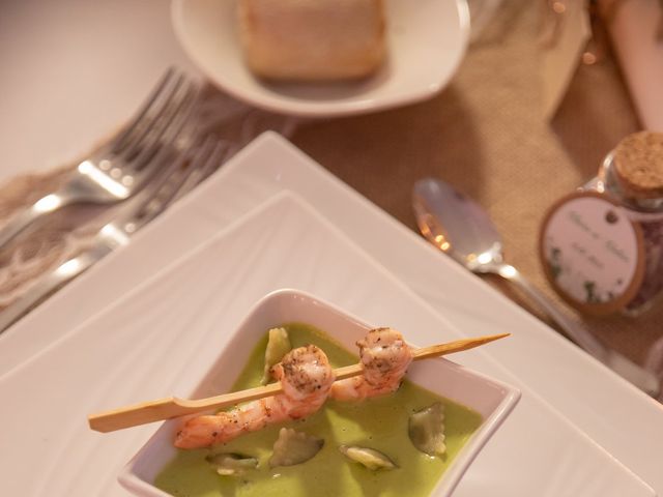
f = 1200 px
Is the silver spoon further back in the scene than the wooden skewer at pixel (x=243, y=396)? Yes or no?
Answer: Yes
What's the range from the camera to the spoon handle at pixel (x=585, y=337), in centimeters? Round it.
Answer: 39 cm
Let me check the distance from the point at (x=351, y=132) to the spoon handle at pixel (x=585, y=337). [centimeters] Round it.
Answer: 12 cm
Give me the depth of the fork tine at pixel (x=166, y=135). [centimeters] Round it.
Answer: 44 cm
